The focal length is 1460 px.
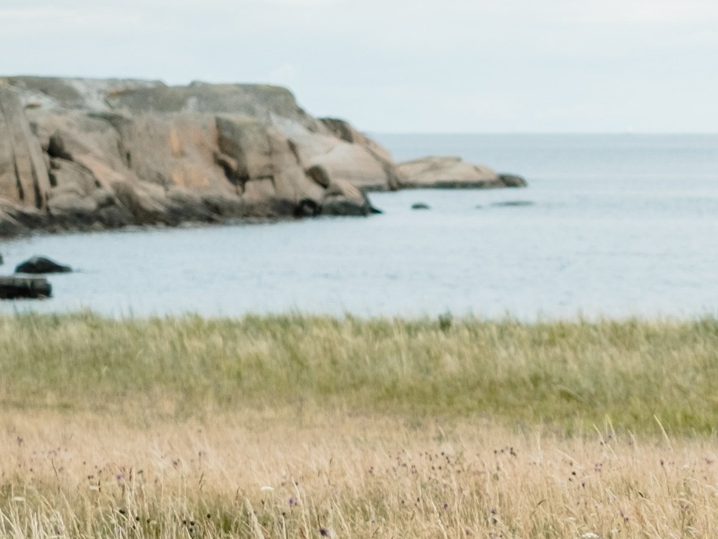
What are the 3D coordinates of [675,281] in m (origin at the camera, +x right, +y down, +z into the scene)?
(12.36, 0.44, 56.44)

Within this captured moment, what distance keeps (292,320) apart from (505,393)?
7088 millimetres

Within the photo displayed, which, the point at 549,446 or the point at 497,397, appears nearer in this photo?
the point at 549,446

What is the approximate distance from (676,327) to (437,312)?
1987 cm

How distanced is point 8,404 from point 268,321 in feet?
25.0

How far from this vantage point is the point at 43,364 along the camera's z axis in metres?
22.9

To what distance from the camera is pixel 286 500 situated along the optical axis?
9.32m

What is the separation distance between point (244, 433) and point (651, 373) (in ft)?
22.8

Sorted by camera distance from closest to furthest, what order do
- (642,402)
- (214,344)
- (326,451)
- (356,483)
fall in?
1. (356,483)
2. (326,451)
3. (642,402)
4. (214,344)

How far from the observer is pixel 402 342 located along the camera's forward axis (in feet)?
75.2

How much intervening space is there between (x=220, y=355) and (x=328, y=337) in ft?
5.84

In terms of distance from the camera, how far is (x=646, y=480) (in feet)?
32.1

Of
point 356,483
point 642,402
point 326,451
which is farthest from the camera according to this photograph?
point 642,402

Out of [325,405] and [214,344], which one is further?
[214,344]

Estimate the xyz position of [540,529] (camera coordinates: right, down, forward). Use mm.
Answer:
(1025, 1473, 8206)

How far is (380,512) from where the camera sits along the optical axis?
9.12 meters

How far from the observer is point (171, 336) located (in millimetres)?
24606

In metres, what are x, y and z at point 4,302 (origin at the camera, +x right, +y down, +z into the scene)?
(-9.70, 0.94, 41.19)

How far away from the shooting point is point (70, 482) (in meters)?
10.1

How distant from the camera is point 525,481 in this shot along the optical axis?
9770mm

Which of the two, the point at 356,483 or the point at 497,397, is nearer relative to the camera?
the point at 356,483

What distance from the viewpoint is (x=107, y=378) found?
2189cm

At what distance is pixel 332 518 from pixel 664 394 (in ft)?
37.7
